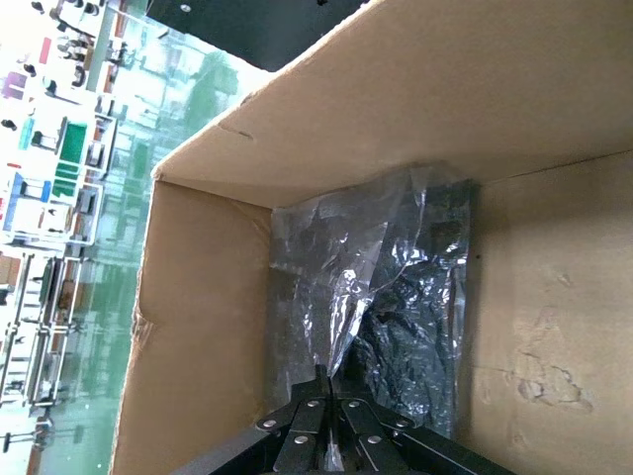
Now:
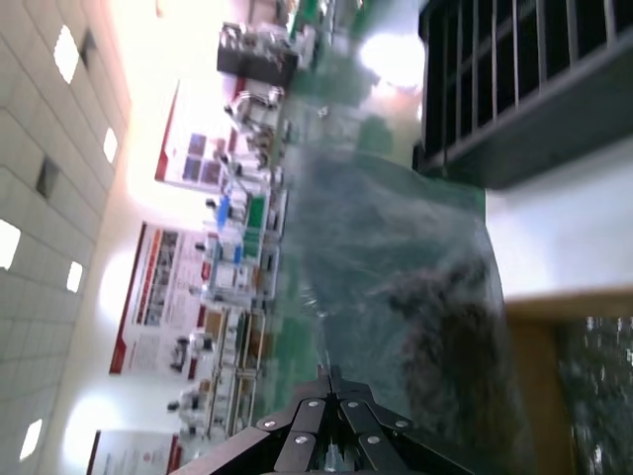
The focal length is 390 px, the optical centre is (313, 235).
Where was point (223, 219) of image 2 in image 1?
[25, 145]
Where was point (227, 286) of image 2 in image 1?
[31, 228]
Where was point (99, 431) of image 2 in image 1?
out of view
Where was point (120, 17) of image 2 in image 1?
out of view
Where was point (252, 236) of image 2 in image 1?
[68, 171]
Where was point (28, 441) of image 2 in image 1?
out of view
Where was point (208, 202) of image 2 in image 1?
[6, 123]
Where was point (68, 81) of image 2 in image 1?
out of view
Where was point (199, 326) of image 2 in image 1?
out of view
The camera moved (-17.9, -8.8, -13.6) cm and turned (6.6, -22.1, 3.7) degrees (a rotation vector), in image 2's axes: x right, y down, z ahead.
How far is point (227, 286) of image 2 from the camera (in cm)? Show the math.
In image 1: (31, 228)
Lens distortion: small
Corrected for the turn = (31, 228) rotated by (-6.6, 22.1, -3.7) degrees = (218, 282)
Disparity in x = 218 - 227 = -9 px, too small to triangulate
Depth ≈ 685.5 cm
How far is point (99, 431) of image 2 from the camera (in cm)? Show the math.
In image 1: out of view, so can't triangulate
Depth ≈ 664.6 cm
